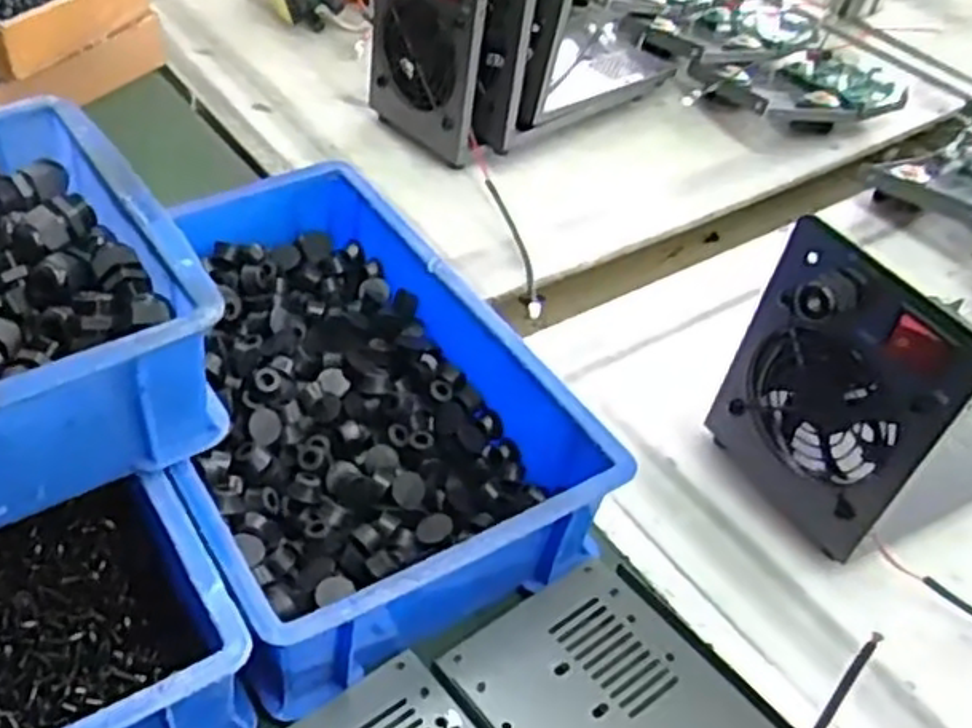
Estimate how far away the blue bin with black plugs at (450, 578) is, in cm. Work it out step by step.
Opposite edges: (232, 190), (465, 620)
Real size ≈ 27.4 cm
Apparent size = √((465 - 232)² + (620 - 190)²) = 489 px
Focal length ≈ 930 px
Distance from the camera = focal length × real size / apparent size = 930 × 27.4 / 489 = 52.1 cm
